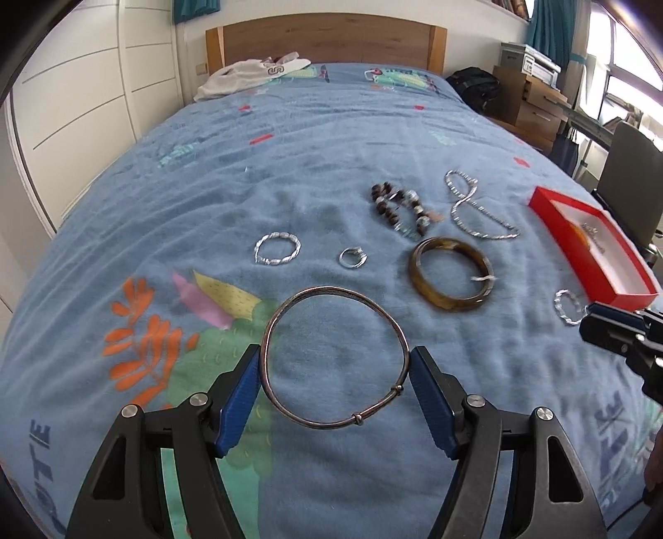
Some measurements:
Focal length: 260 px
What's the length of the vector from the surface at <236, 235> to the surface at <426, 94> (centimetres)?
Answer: 118.6 centimetres.
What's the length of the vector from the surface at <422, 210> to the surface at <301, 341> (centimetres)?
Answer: 17.8 centimetres.
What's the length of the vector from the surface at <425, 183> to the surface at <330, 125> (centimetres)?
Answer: 26.4 centimetres.
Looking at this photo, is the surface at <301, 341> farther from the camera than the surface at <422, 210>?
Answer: No.
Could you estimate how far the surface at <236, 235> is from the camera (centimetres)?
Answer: 21.9 centimetres.
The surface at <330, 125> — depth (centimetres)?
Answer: 42.8 centimetres.
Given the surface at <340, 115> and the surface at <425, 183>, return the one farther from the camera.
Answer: The surface at <340, 115>.
